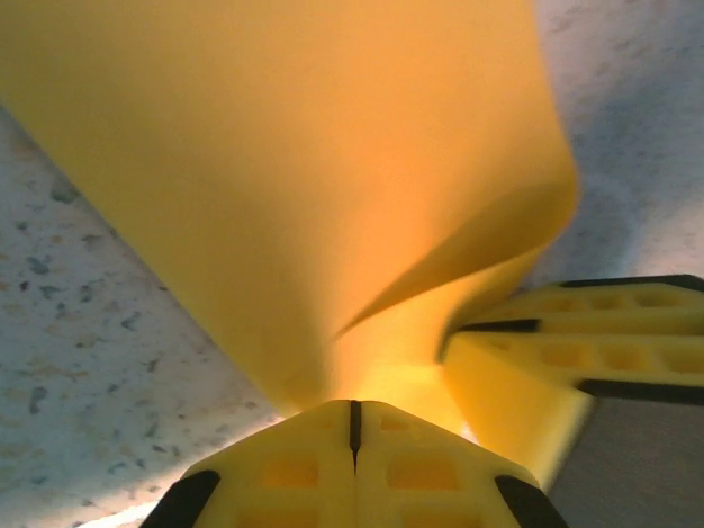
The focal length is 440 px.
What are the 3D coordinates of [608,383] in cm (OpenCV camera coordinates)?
(5.0, 2.3, 8.4)

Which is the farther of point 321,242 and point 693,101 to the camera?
point 693,101

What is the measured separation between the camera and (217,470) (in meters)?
0.064

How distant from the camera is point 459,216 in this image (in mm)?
107

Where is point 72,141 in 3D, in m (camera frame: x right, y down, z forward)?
(-0.039, -0.017, 0.060)

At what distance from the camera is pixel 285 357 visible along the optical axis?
0.093m

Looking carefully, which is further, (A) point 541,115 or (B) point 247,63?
(A) point 541,115

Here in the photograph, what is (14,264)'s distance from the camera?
0.061 m

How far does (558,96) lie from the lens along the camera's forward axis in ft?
0.365

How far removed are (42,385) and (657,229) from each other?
201 mm

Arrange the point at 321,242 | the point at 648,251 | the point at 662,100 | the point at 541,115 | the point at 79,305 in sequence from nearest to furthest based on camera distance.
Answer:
1. the point at 79,305
2. the point at 321,242
3. the point at 541,115
4. the point at 662,100
5. the point at 648,251

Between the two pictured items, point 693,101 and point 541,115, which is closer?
point 541,115

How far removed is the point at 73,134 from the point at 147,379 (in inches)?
1.68

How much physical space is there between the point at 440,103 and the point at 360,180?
24 millimetres

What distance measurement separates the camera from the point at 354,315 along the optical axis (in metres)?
0.099

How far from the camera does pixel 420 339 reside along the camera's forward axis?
11.3cm

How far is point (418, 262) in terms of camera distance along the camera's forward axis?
10.5 centimetres

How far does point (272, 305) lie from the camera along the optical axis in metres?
0.086

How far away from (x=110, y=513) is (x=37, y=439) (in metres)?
0.024

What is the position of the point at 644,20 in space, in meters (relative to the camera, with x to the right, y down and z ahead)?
(0.081, -0.067, 0.120)

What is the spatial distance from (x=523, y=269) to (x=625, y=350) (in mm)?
39

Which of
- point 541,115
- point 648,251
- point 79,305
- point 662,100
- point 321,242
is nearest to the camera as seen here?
point 79,305
